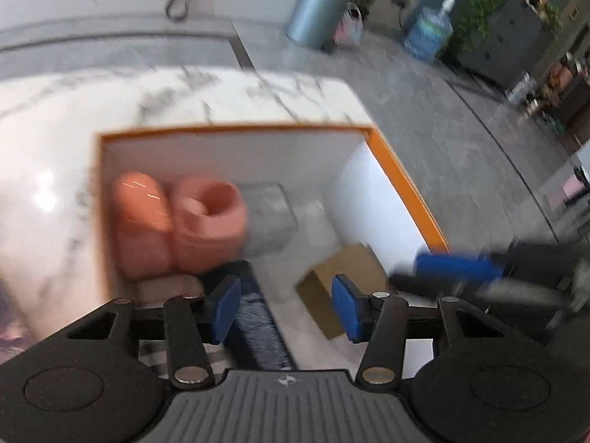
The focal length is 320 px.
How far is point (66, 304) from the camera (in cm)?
20.1
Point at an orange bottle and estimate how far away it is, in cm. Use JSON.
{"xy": [142, 216], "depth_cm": 16.3}
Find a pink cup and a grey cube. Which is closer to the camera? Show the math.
Pink cup: at (210, 220), depth: about 20.8 cm
Grey cube: at (268, 212), depth: about 26.0 cm
Comparison: 20.8 < 26.0
Answer: pink cup
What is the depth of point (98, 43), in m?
1.026
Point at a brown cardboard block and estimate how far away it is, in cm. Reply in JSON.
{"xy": [357, 267], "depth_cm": 24.8}
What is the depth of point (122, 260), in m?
0.200
